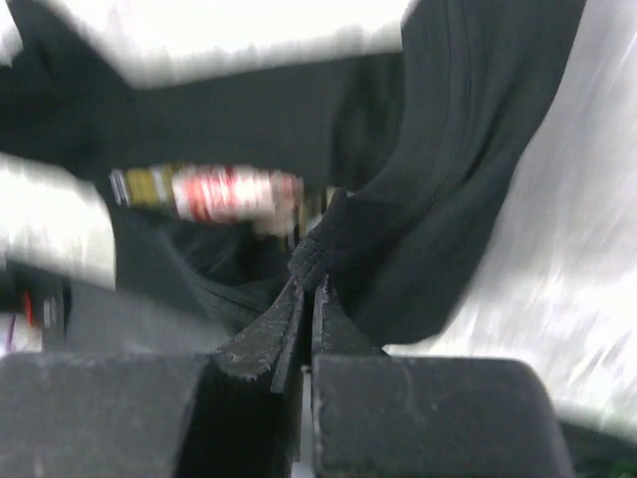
The straight-line distance between the surface at x=109, y=31 and the surface at x=48, y=109 is 10.1 cm.
Measured point to point, the surface at x=141, y=240 and the surface at x=472, y=277 are 28.6 cm apart.
The camera sees the surface at x=240, y=74 at a depth of 29.5 cm.
Along the optical axis, the surface at x=109, y=31 is offset behind the surface at x=287, y=192 by 6.3 cm.
Along the camera's viewing axis, the surface at x=472, y=277 is 25.2 cm out.
